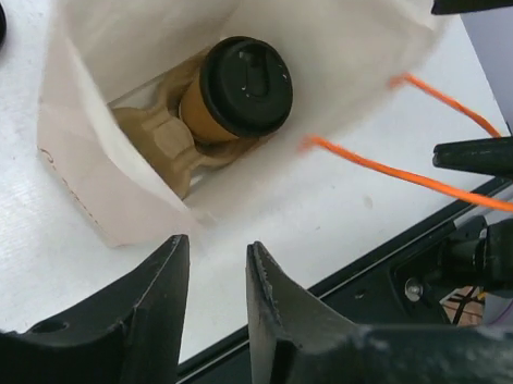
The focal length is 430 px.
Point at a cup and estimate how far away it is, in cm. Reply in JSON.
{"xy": [239, 96], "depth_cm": 35.1}
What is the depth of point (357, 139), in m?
0.559
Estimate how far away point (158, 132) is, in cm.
41.3
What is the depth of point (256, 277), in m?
0.107
